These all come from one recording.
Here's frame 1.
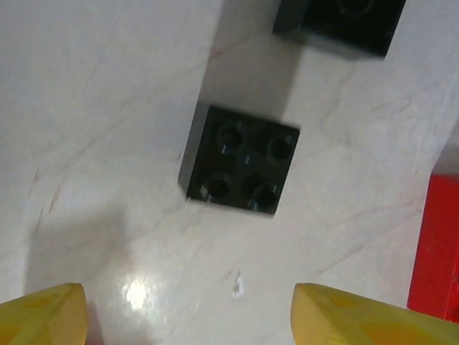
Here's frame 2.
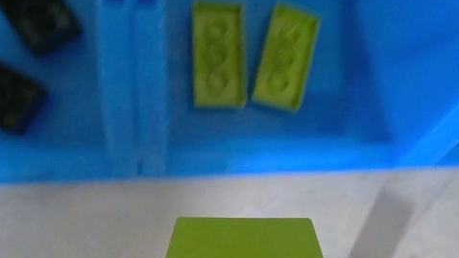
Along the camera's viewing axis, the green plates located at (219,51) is 23.3 cm out.
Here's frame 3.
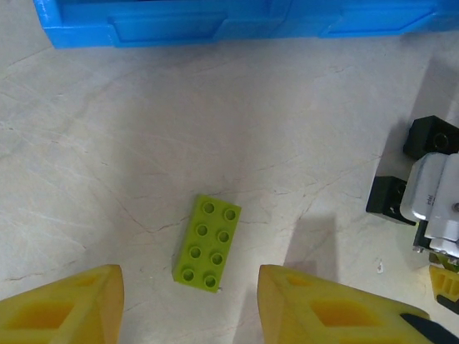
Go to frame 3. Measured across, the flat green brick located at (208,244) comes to 3.4 cm.
